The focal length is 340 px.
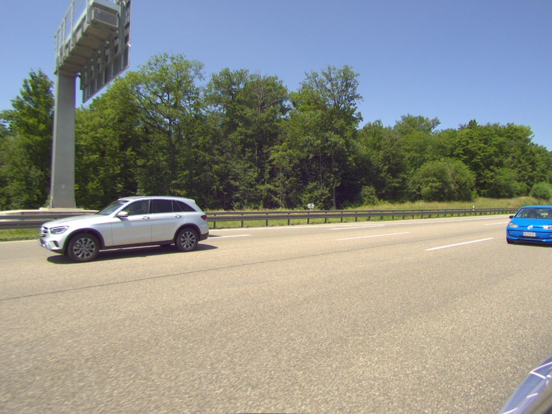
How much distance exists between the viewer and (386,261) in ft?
29.4

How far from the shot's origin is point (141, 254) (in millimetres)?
9713

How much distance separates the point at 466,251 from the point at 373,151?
58024 mm

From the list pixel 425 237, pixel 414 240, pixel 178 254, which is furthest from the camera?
pixel 425 237

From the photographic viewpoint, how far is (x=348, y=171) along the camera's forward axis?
60890 mm

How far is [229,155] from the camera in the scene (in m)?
57.7

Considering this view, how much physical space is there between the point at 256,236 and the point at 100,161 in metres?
50.3

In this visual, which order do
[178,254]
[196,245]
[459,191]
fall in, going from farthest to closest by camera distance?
[459,191] → [196,245] → [178,254]

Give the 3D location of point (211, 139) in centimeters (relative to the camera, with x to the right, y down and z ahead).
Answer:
(-1073, -1083, 5652)

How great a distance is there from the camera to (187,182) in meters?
53.4

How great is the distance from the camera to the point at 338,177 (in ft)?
189

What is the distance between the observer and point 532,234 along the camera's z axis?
12940mm

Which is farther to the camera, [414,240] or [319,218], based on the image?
[319,218]

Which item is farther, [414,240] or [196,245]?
[414,240]

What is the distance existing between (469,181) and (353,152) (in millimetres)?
29829

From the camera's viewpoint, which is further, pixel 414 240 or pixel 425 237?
pixel 425 237

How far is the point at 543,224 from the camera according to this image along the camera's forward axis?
12722 millimetres

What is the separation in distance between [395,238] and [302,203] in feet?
141

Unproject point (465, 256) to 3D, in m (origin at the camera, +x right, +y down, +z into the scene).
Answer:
(5.37, 1.36, 9.89)

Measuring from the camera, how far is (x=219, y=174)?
54991 millimetres

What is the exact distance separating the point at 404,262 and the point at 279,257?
126 inches

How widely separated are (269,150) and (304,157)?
276 inches

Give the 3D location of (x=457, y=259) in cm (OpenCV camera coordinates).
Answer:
(484, 134, 929)
